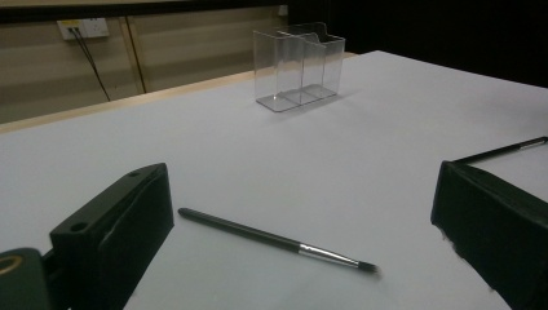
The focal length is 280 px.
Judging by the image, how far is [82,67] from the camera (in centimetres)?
121.4

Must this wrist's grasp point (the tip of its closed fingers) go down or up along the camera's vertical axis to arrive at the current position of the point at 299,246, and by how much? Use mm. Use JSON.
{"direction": "down", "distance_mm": 58}

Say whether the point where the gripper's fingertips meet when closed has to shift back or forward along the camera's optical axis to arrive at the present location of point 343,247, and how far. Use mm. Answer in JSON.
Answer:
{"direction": "forward", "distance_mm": 90}

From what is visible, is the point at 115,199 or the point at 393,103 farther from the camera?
the point at 393,103

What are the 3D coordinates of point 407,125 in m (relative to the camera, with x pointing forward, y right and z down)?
(0.364, 0.173, -0.039)

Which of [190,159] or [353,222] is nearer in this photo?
[353,222]

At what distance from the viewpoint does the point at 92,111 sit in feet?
1.46

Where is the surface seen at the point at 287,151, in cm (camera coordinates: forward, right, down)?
(30.9, 1.4, -0.4)

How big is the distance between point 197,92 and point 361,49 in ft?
3.29

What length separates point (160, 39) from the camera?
1375mm

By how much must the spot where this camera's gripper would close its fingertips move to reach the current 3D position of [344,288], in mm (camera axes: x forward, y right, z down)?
(64, 35, 77)

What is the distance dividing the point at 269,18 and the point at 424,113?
152.7cm

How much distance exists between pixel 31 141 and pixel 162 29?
1227mm

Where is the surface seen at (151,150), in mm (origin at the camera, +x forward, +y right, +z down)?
(309, -136, -6)

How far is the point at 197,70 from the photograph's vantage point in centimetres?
155.1

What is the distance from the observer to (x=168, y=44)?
1406 mm

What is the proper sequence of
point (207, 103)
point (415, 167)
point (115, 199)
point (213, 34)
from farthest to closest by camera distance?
point (213, 34)
point (207, 103)
point (415, 167)
point (115, 199)

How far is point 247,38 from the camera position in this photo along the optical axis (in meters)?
1.66

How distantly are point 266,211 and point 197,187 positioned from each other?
2.80 inches

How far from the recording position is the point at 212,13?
4.817ft

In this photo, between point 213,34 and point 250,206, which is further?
point 213,34

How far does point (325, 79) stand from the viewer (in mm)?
416

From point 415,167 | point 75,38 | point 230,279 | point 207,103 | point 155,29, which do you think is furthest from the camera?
point 155,29

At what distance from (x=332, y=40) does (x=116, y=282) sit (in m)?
0.43

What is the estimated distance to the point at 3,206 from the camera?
23.6cm

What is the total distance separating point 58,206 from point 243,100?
10.56 inches

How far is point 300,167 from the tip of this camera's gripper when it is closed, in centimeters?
17.4
